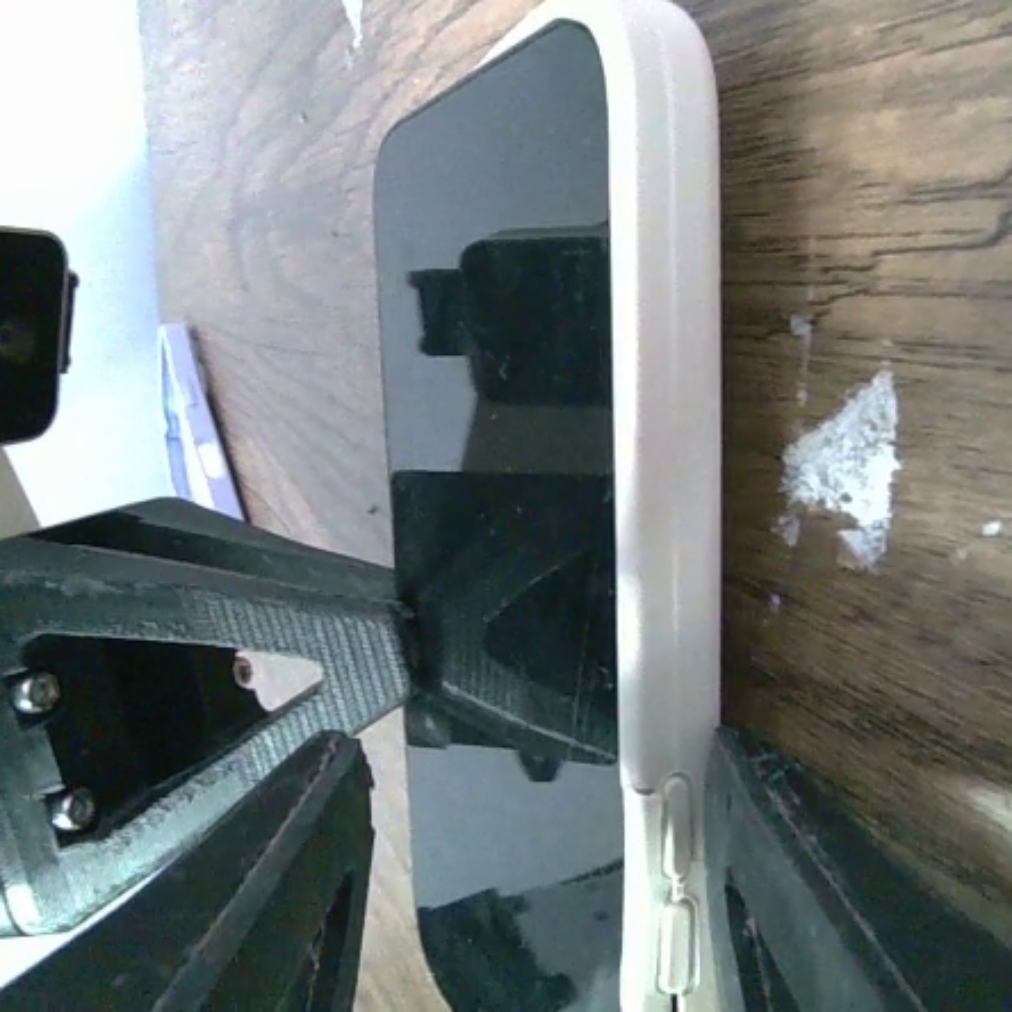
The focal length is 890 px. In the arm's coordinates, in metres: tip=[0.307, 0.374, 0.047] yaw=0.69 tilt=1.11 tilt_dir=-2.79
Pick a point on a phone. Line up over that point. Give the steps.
Phone: pixel (550, 192)
Where the gripper would land: (608, 767)
Offset right in the image: about -0.010 m
Offset up in the image: about 0.064 m
Image right, in the arm's axes = (cos(yaw), sin(yaw)) = (cos(0.69), sin(0.69)) = (0.771, 0.637)
Image up, in the arm's axes = (-sin(yaw), cos(yaw)) = (-0.637, 0.771)
Move = offset right * image right + offset up * image up = -0.010 * (0.771, 0.637) + 0.064 * (-0.637, 0.771) = (-0.048, 0.043) m
Goal = tip + move = (0.307, 0.374) + (-0.048, 0.043) = (0.259, 0.417) m
Length of the move = sqrt((-0.048)^2 + 0.043^2) = 0.064 m
Lined up already (within 0.02 m)? 0.064 >= 0.02, so no
